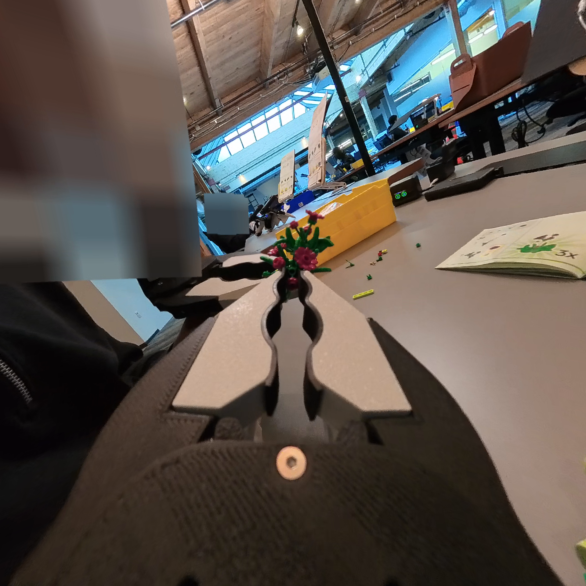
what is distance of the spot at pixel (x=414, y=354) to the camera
approximately 22.5 cm
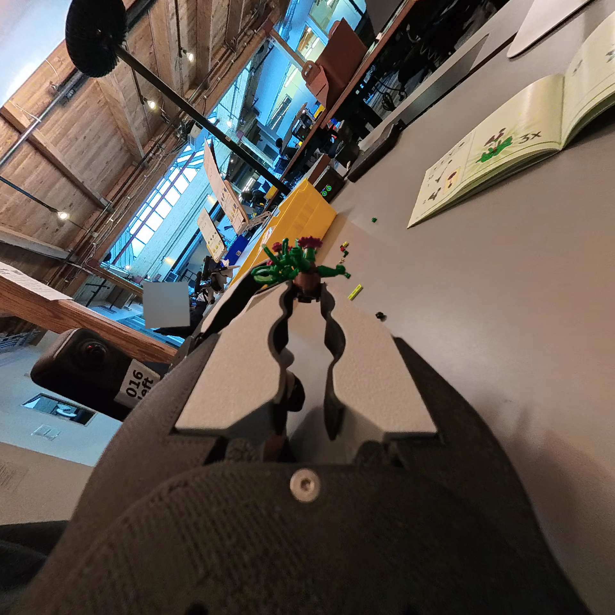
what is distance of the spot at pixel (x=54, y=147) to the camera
approximately 320.9 cm
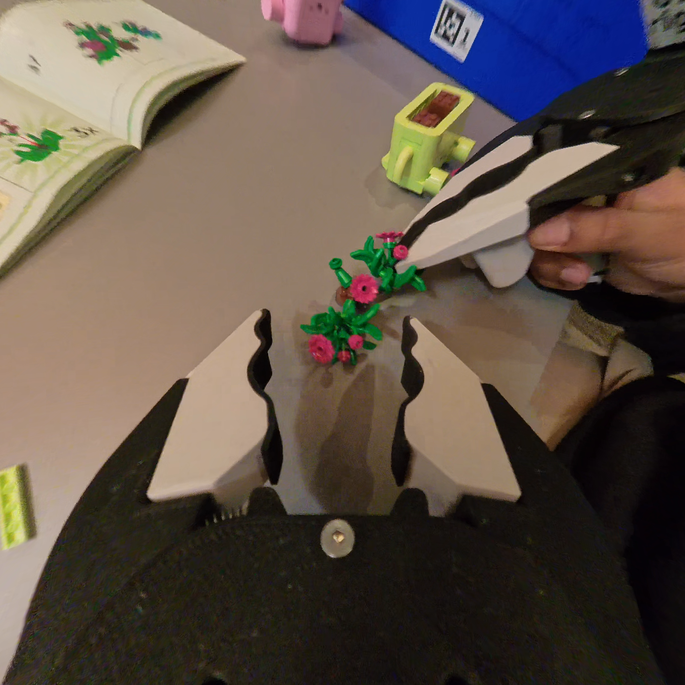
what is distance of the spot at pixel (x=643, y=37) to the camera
approximately 20.6 cm
